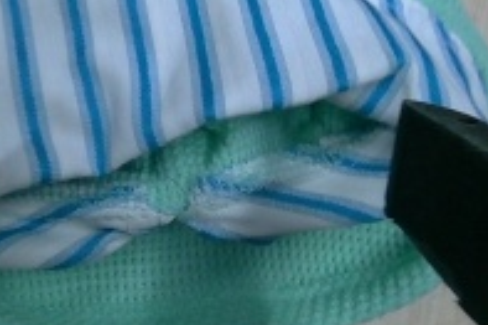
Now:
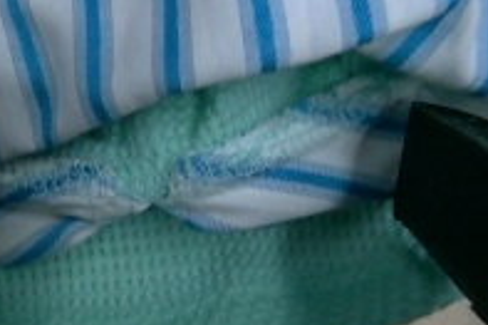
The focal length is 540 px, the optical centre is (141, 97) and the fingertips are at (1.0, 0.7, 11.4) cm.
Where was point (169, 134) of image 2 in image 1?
[190, 162]
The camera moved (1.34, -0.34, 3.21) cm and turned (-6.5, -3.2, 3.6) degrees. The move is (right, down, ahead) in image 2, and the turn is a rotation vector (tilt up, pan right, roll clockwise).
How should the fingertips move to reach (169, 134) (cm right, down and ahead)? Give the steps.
Same point in image 1: (190, 162)
Lens distortion: small
With the camera's turn undone = (190, 162) rotated by (6.5, 3.2, -3.6) degrees = (222, 97)
Parallax in x = 222 - 169 = 53 px
Pixels from centre = 222 - 141 = 81 px
Depth = (focal length * move right - pixels from centre * move ahead) / parallax = (540 * 1.34 - 81 * 3.21) / 53 = (723.6 - 260.01) / 53 = 463.59 / 53 = 8.7 cm
Right of the camera = (x - centre x) * depth / focal length = (169 - 141) * 8.7 / 540 = 0.5 cm
Down from the camera = (y - centre y) * depth / focal length = (134 - 97) * 8.7 / 540 = 0.6 cm
From the fingertips = (right, down, depth) - fingertips = (0.5, 0.6, 8.7) - (1.0, 0.7, 11.4) = (-0.5, -0.1, -2.7) cm
Between the fingers? yes
